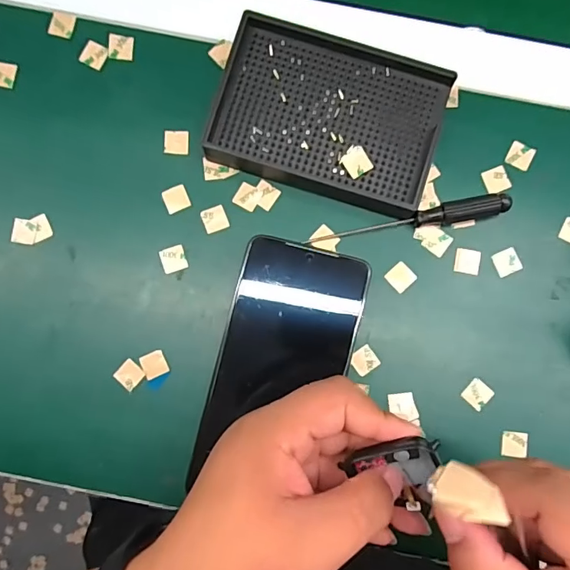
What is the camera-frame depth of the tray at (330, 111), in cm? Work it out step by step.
Edges: (221, 84), (434, 148)
True span across the view ≈ 14.0 cm
Apparent span = √((434 - 221)² + (148 - 84)²) = 222 px
Focal length ≈ 470 px
Distance = focal length × true span / apparent span = 470 × 14.0 / 222 = 29.6 cm
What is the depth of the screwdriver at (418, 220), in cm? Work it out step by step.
Edges: (304, 242), (511, 207)
True span across the view ≈ 13.1 cm
Apparent span = √((511 - 304)² + (242 - 207)²) = 210 px
Distance = focal length × true span / apparent span = 470 × 13.1 / 210 = 29.3 cm
